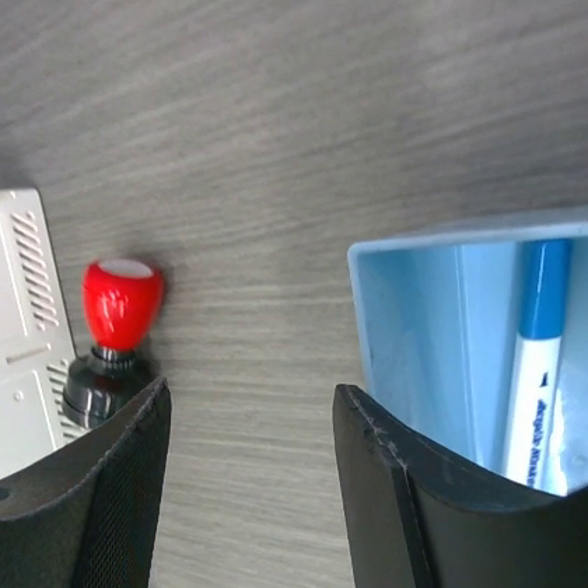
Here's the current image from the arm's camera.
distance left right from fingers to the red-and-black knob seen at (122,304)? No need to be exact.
60 mm left.
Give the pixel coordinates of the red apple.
I'd need a view that shows the red apple, and this one doesn't.
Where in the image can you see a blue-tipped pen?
(542,354)
